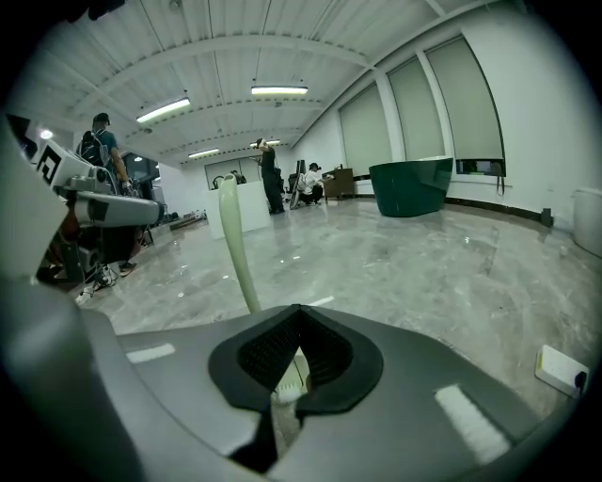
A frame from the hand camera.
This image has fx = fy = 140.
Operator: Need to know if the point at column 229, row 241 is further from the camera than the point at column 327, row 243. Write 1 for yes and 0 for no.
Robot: 0
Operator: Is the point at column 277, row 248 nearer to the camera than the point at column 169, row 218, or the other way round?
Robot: the point at column 277, row 248
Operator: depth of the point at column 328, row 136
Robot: 374 cm
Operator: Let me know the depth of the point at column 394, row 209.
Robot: 122 cm
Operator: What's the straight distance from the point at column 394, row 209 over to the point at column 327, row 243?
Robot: 84 cm
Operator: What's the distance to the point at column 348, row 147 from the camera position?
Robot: 333 cm
